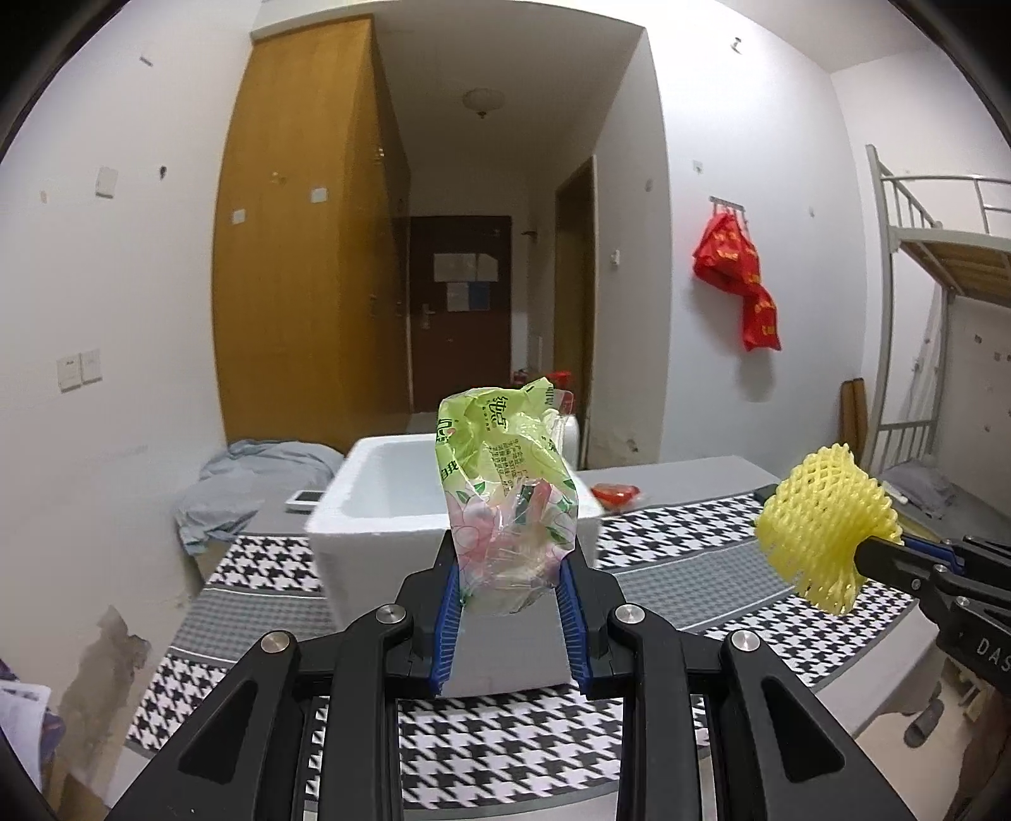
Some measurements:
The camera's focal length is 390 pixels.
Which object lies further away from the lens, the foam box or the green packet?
foam box
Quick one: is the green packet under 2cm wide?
nope
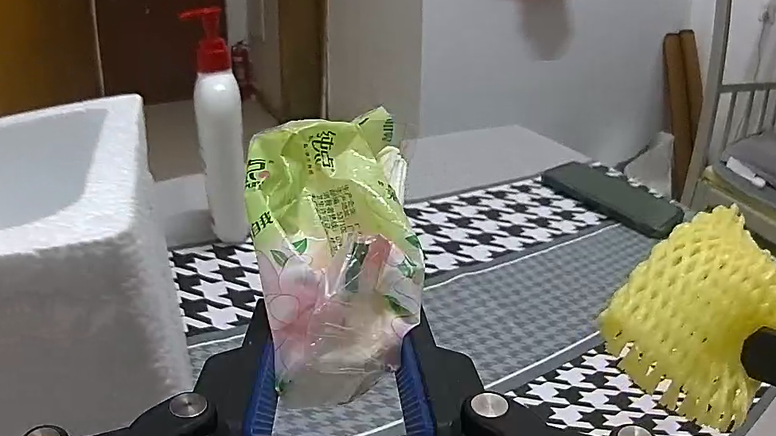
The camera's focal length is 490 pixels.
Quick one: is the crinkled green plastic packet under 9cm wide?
yep
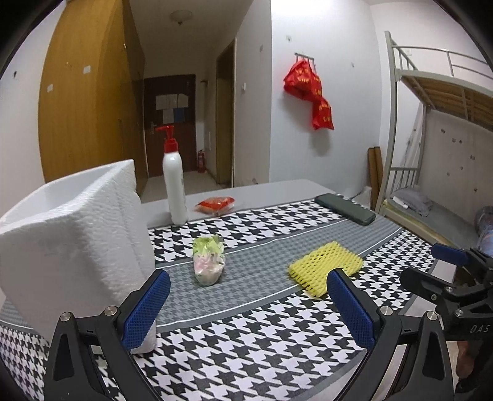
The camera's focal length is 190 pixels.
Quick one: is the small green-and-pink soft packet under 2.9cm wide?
nope
